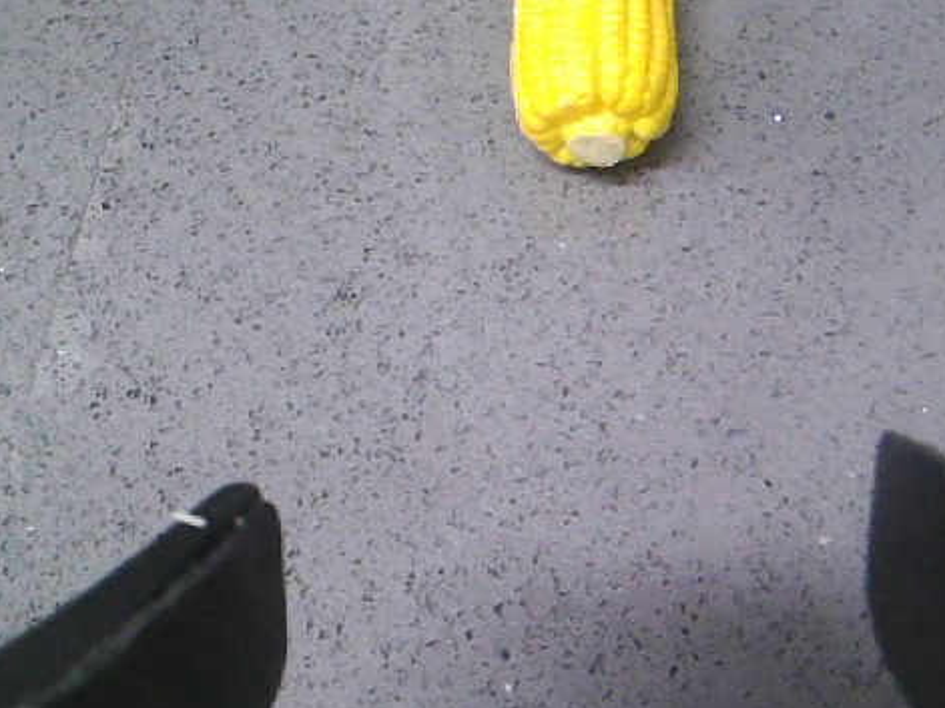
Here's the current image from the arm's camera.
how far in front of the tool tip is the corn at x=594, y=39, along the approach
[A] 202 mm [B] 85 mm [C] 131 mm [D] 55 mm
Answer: [A]
